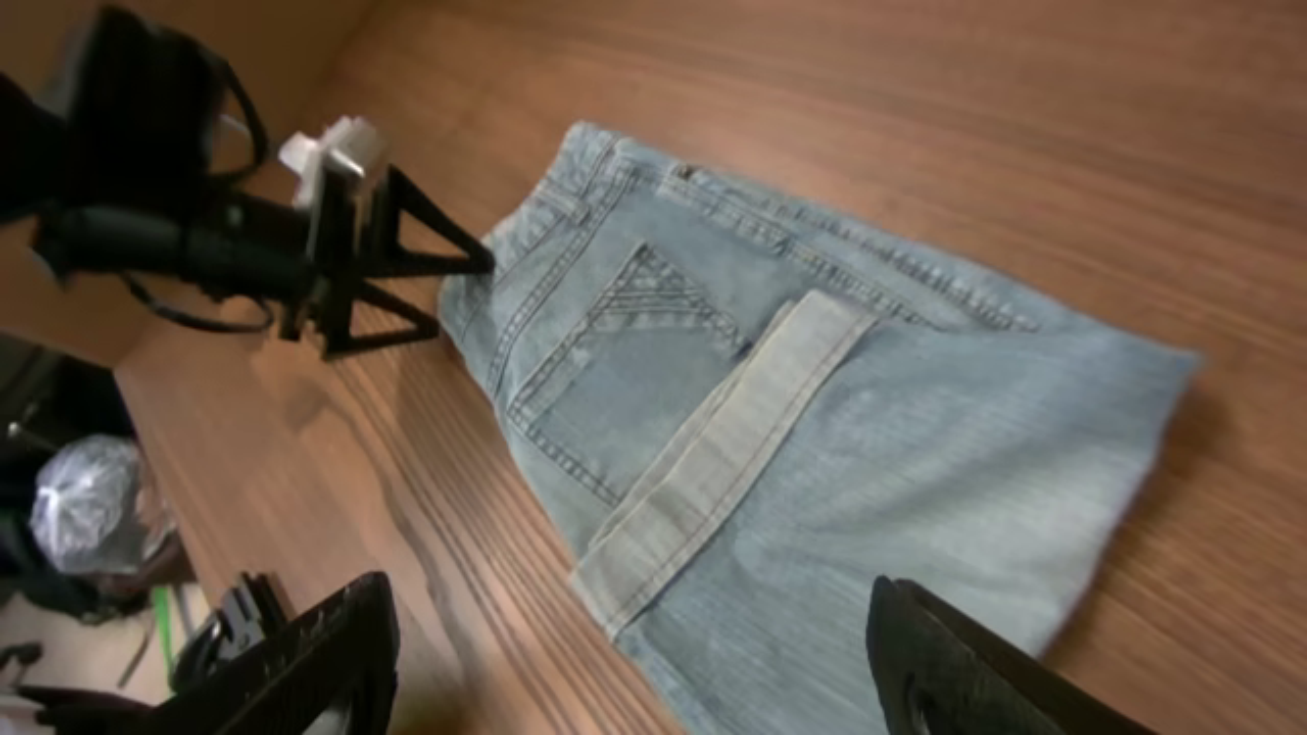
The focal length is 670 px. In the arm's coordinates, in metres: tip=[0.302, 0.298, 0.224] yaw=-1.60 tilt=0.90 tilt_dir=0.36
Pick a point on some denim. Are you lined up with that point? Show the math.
Denim: at (809, 411)
Going straight down, the gripper lands at: (879, 623)
Offset right in the image ≈ -0.018 m
Offset up in the image ≈ 0.094 m
Image right, in the arm's axes = (cos(yaw), sin(yaw)) = (cos(-1.60), sin(-1.60)) = (-0.029, -1.000)
Image up, in the arm's axes = (-sin(yaw), cos(yaw)) = (1.000, -0.029)
Move = offset right · image right + offset up · image up = -0.018 · (-0.029, -1.000) + 0.094 · (1.000, -0.029) = (0.095, 0.015) m
Target = tip + move = (0.302, 0.298) + (0.095, 0.015) = (0.397, 0.313) m
Length of the move = √(0.095² + 0.015²) = 0.096 m
Lined up (within 0.02 m)? 0.096 ≥ 0.02, so no
